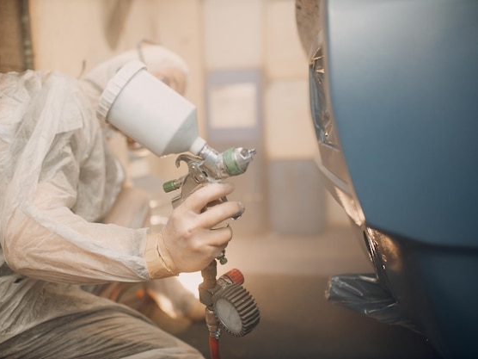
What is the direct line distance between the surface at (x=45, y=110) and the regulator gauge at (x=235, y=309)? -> About 0.392 m
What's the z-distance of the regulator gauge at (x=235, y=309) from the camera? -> About 0.803 m
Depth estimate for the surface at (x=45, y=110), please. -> About 0.888 m
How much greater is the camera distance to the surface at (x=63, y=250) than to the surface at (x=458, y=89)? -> About 0.177 m
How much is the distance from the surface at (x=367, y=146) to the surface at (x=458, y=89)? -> About 0.110 m
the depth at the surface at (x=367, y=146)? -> About 0.657 m
